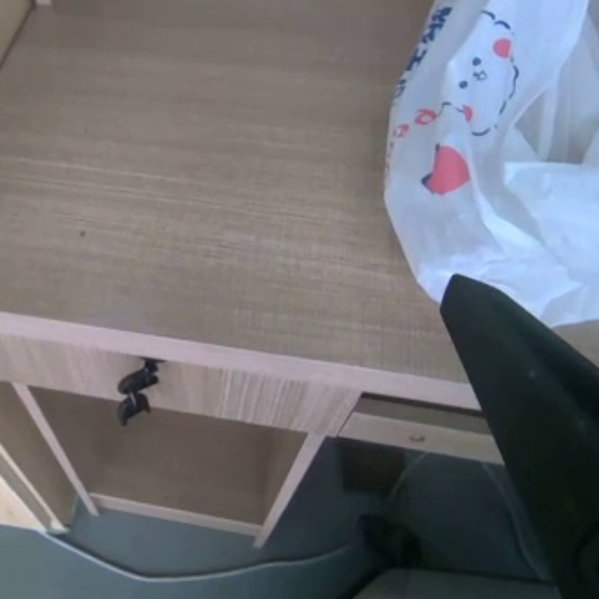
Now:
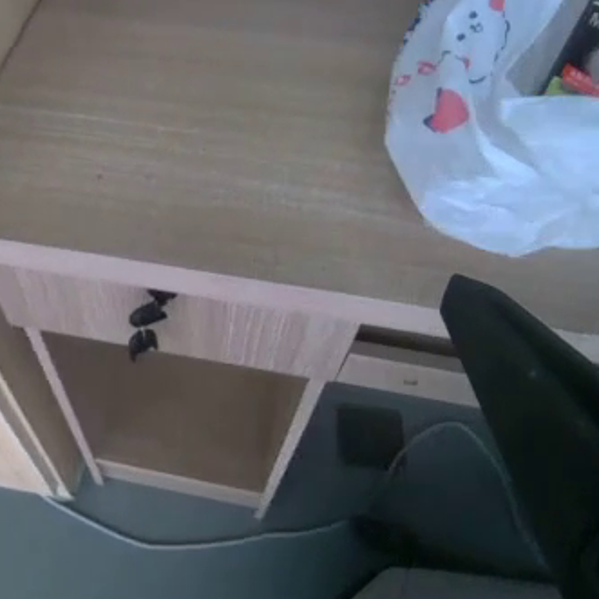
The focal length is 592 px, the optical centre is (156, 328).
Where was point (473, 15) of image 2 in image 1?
[476, 61]
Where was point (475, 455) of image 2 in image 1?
[477, 476]
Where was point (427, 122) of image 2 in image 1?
[426, 181]
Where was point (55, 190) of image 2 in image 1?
[34, 250]
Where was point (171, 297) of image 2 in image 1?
[162, 362]
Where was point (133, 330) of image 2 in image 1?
[122, 396]
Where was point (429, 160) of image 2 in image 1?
[428, 225]
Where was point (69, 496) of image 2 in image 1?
[63, 529]
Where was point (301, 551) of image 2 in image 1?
[302, 581]
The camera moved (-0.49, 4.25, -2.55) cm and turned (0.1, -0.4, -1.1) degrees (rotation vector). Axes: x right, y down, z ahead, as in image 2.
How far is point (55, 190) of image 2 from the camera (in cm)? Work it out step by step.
Same point in image 1: (34, 250)
Lens distortion: small
Without the rotation = (34, 250) rotated by (-0.1, 0.4, 1.1) degrees = (40, 249)
Disparity in y = 249 − 190 = 59 px
Pixels from centre = 249 − 328 = -79 px
Depth = (focal length × move down − pixels from centre × move ahead) / disparity = (592 × 4.25 − (-79) × (-2.55)) / 59 = (2516 − 201.45) / 59 = 2314.55 / 59 = 39.2 cm
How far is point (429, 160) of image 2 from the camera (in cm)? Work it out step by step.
Same point in image 1: (428, 225)
Lens distortion: small
Without the rotation = (428, 225) rotated by (-0.1, 0.4, 1.1) degrees = (435, 231)
Disparity in y = 231 − 160 = 71 px
Pixels from centre = 231 − 328 = -97 px
Depth = (focal length × move down − pixels from centre × move ahead) / disparity = (592 × 4.25 − (-97) × (-2.55)) / 71 = (2516 − 247.35) / 71 = 2268.65 / 71 = 32.0 cm
